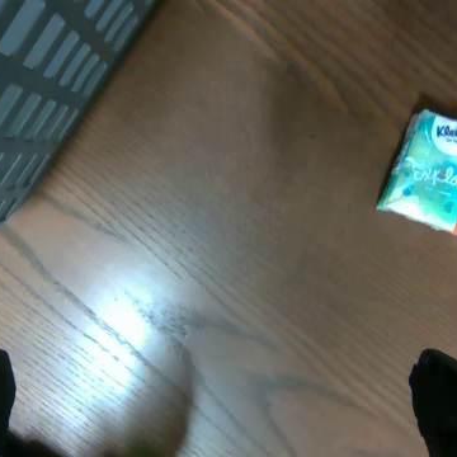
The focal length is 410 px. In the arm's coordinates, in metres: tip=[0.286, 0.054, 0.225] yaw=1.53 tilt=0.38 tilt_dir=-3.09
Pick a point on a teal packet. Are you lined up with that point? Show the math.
Teal packet: at (447, 146)
Going straight down, the gripper lands at: (217, 249)
Offset right in the picture ≈ 0.158 m
Offset up in the picture ≈ 0.078 m
Picture right, in the arm's axes = (cos(yaw), sin(yaw)) = (cos(1.53), sin(1.53)) = (0.041, 0.999)
Picture up, in the arm's axes = (-sin(yaw), cos(yaw)) = (-0.999, 0.041)
Move = offset right · picture right + offset up · picture up = 0.158 · (0.041, 0.999) + 0.078 · (-0.999, 0.041) = (-0.071, 0.161) m
Target = tip + move = (0.286, 0.054) + (-0.071, 0.161) = (0.215, 0.215) m
Length of the move = √((-0.071)² + 0.161²) = 0.176 m
Lined up (within 0.02 m)? 0.176 ≥ 0.02, so no
